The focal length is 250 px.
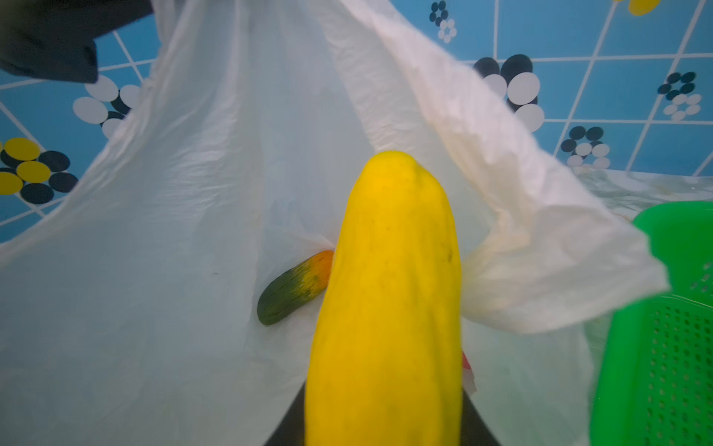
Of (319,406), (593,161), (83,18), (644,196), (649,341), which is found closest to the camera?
(319,406)

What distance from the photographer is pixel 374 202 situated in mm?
72

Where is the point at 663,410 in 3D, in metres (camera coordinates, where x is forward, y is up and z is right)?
(0.207, -0.154, 0.240)

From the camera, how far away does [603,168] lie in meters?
0.452

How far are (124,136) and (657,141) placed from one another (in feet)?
2.186

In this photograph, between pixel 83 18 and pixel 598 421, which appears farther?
pixel 598 421

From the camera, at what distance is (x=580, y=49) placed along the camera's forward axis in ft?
1.355

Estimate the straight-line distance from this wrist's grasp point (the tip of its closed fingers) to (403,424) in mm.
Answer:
45

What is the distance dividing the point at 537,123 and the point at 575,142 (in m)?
0.076

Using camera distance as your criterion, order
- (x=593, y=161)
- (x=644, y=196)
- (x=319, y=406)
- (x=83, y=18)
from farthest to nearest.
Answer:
1. (x=593, y=161)
2. (x=644, y=196)
3. (x=83, y=18)
4. (x=319, y=406)

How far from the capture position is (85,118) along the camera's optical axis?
0.377 m

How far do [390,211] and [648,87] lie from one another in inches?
22.41

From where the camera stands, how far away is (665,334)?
0.248 metres

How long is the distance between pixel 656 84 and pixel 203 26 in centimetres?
59.7

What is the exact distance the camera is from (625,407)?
146 millimetres

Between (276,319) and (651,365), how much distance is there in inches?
15.92

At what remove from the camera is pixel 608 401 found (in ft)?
0.477

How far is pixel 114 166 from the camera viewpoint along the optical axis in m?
0.100

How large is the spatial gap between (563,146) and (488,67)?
212mm

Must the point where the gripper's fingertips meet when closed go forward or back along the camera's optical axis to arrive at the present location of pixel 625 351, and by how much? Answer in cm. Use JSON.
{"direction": "forward", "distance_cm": 7.0}

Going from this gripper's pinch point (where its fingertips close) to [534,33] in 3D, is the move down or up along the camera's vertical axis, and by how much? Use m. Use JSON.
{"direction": "up", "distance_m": 0.349}

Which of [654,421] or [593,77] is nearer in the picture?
[654,421]

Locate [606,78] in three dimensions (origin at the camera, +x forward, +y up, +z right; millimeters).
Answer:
(415, 216, 383)

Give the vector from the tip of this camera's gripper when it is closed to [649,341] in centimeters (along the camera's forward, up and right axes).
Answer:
(15.1, -6.6, 27.0)

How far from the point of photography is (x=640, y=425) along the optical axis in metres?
0.203

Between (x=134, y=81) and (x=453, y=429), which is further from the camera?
(x=134, y=81)

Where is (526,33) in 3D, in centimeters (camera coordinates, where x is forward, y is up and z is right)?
(43.8, 30.2, 26.2)
